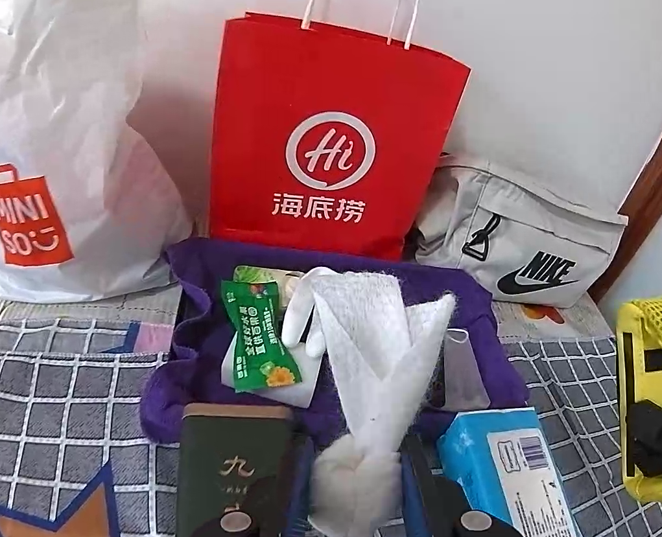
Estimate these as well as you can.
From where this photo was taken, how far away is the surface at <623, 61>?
About 43.4 cm.
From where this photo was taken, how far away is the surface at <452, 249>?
About 48.3 cm.
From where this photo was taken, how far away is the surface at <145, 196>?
About 33.3 cm.
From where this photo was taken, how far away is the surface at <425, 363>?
About 12.9 cm.
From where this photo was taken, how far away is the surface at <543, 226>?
About 46.0 cm.
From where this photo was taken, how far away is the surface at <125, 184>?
About 29.7 cm.
